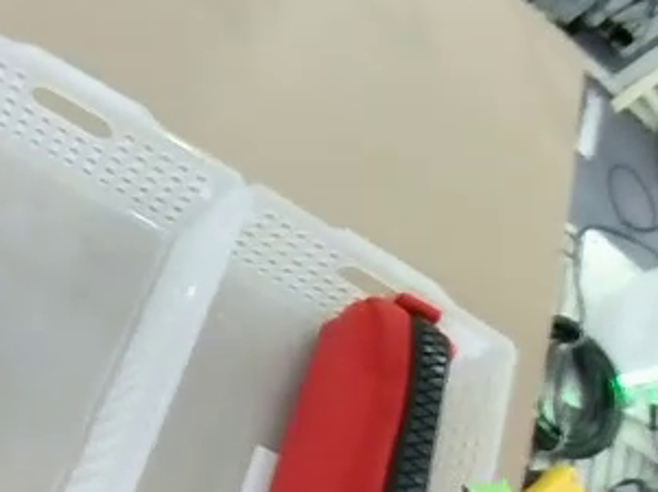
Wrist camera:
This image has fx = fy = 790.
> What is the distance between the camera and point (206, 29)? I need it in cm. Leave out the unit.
58.3
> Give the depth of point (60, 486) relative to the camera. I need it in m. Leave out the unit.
0.395
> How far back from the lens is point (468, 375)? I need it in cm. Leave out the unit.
53.0
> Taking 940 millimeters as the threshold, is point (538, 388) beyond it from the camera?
No.
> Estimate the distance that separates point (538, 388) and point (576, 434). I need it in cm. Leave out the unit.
20.5
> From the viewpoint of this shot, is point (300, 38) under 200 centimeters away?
Yes.
